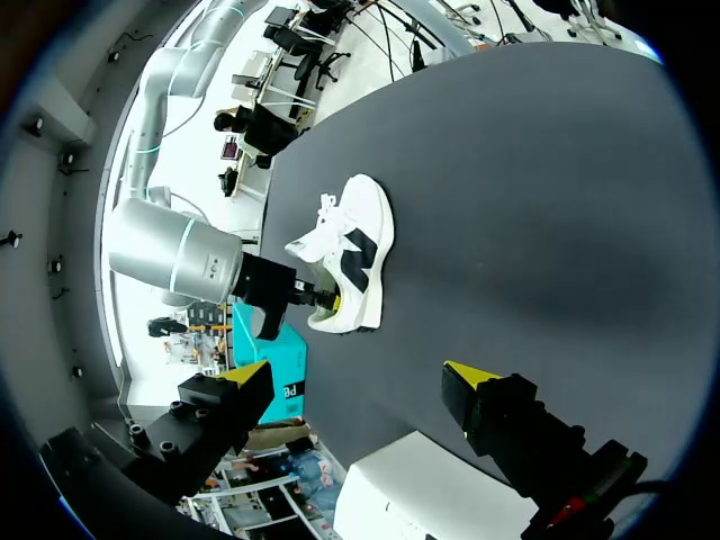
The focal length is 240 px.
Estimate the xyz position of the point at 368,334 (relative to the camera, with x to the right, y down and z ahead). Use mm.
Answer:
(21, 114, 452)

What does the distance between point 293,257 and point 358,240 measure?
0.417 metres

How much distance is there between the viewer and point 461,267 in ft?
0.995

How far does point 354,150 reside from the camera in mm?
507

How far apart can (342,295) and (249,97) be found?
3639mm

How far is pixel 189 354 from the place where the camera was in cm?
284.5

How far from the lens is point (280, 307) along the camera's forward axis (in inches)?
12.11

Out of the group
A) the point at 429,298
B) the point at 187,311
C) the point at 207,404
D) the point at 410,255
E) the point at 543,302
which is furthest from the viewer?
the point at 187,311

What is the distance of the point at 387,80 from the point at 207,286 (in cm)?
212.8

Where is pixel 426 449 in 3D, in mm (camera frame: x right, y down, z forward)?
(108, 272, 288)

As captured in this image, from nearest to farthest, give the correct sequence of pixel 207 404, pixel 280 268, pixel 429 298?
1. pixel 207 404
2. pixel 280 268
3. pixel 429 298

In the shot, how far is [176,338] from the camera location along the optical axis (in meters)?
2.684

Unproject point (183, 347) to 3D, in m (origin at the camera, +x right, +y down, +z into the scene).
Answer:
(-2.633, 1.077, 2.779)

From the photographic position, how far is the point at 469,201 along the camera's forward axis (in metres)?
0.293

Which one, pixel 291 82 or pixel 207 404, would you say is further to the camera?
pixel 291 82

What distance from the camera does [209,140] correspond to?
7.735ft

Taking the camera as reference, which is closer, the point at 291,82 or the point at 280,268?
the point at 280,268

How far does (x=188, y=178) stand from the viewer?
2.336 m

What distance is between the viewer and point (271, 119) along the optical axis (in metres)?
1.993

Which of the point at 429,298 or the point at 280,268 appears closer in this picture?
the point at 280,268

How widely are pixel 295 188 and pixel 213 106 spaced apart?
309.6 centimetres

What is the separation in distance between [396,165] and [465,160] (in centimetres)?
14.4

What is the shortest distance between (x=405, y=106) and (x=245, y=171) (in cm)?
311.2
